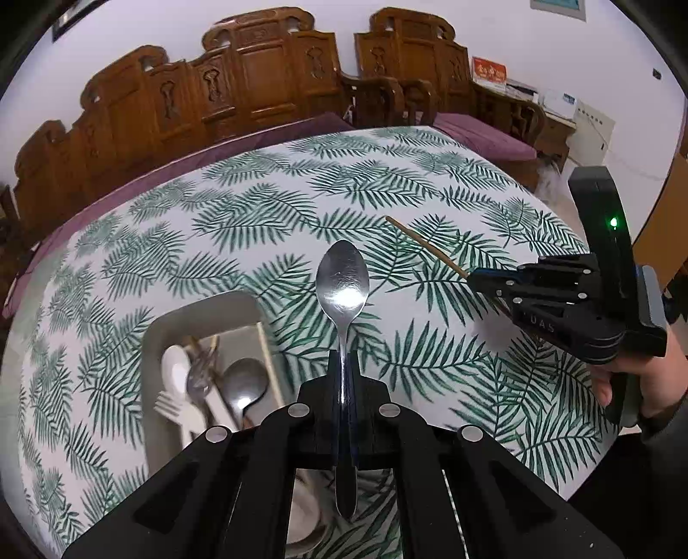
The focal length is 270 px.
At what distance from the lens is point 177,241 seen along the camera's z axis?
357mm

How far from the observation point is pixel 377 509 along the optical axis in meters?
0.150

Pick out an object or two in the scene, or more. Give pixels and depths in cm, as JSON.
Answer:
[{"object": "grey tray", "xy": [202, 308], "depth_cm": 21.8}, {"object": "metal spoon", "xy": [343, 280], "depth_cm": 15.2}, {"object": "chopstick", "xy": [424, 243], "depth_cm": 30.2}]

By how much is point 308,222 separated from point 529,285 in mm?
285

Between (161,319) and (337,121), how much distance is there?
110.3 cm

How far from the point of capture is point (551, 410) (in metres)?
0.181

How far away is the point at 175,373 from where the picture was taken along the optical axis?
204 millimetres

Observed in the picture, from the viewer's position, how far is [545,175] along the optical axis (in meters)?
1.205

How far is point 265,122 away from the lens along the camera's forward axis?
100.0 centimetres

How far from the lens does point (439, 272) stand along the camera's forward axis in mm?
292

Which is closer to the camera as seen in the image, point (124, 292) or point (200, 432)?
point (200, 432)

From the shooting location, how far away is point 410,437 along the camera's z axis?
66 millimetres

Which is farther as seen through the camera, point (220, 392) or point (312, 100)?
point (312, 100)

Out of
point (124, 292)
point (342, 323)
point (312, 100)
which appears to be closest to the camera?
point (342, 323)

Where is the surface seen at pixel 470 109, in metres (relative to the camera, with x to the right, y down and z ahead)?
(0.763, -1.102, 1.169)

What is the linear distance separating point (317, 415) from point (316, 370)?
5.94 inches

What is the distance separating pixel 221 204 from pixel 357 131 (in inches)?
16.26

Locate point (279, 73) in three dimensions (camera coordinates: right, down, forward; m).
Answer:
(-0.294, -1.007, 0.882)
